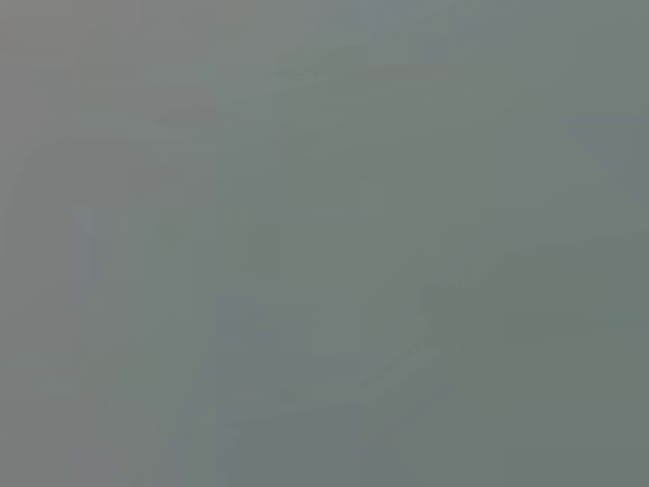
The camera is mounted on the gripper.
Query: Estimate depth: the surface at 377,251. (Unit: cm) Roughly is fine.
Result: 33 cm
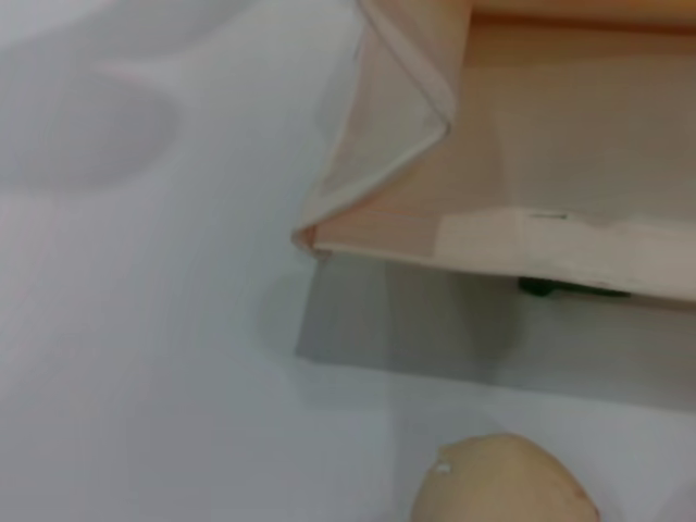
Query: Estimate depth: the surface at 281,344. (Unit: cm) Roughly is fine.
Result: 20 cm
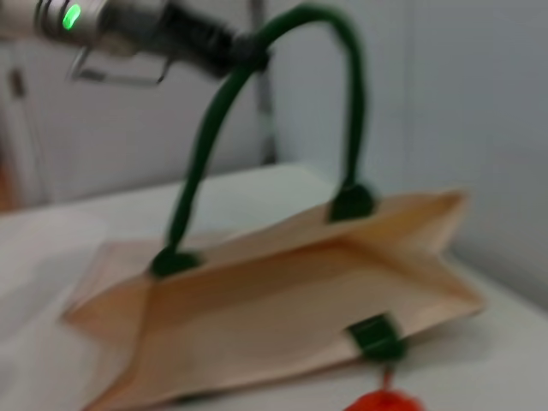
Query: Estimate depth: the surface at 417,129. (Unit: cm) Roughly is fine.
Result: 68 cm
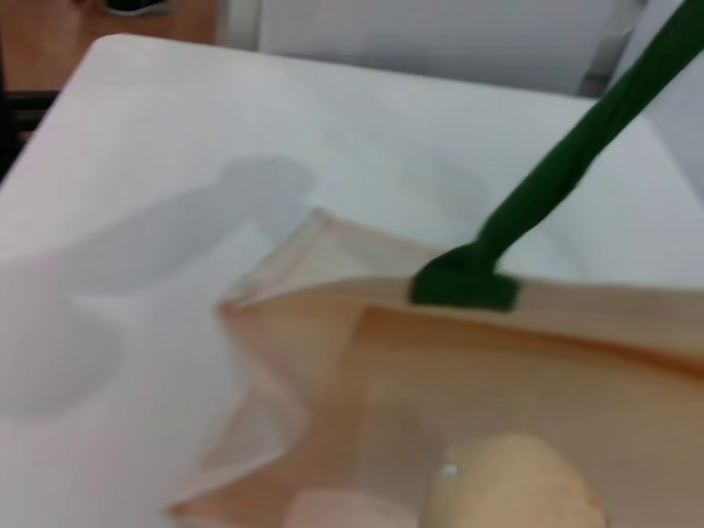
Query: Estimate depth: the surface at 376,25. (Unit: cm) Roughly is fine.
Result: 70 cm
